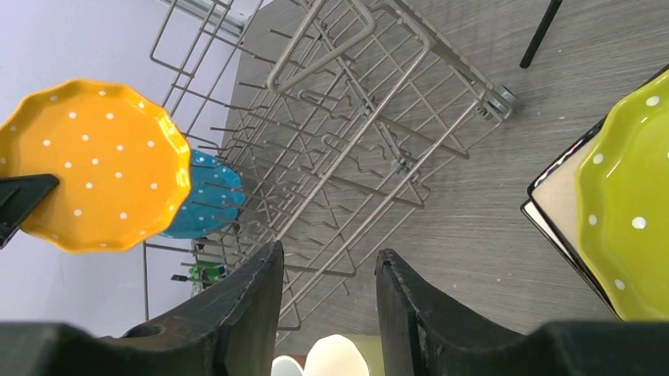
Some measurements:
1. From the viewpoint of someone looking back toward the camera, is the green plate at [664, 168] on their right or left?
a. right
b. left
b
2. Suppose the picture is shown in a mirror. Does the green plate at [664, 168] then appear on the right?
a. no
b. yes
a
